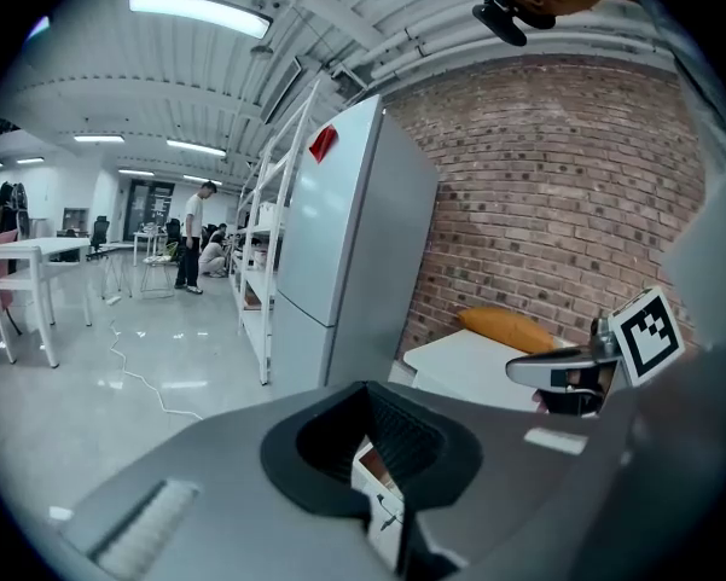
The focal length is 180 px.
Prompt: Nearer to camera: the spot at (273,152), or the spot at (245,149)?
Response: The spot at (273,152).

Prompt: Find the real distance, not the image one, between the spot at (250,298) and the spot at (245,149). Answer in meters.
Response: 3.563m.

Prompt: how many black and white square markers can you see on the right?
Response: there's one black and white square marker on the right.

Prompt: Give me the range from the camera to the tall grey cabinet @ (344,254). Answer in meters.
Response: 0.558m.

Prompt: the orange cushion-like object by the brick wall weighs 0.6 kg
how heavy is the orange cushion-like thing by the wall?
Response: it weighs 0.6 kg.

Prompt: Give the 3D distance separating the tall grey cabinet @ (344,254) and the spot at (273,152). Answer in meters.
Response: 1.821m.

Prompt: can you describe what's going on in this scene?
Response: it's a wide fisheye view of a bright indoor workspace with a shiny floor, ceiling lights and a brick wall. a tall fridge stands beside white shelving, and a gripper takes up the bottom of the view. in the background someone is standing while another person crouches near the shelves.

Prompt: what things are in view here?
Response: i can see a tall fridge, white shelves, a brick wall, white tables, chairs, people, a cable on the floor, an orange cushion-like object, a patterned marker and a gripper.

